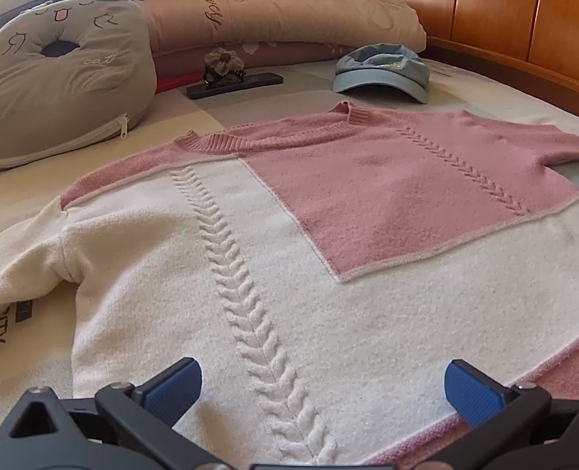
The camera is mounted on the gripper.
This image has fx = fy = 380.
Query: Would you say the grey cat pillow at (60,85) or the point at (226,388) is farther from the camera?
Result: grey cat pillow at (60,85)
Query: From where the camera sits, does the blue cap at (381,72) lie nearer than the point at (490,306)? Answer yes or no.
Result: no
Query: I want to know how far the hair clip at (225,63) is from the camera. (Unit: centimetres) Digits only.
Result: 59.0
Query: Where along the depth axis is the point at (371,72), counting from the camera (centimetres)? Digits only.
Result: 55.8
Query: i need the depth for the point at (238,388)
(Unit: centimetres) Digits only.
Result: 15.3
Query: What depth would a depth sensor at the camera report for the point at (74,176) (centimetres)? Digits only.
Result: 35.9
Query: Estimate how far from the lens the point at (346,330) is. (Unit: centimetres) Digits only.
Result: 17.8
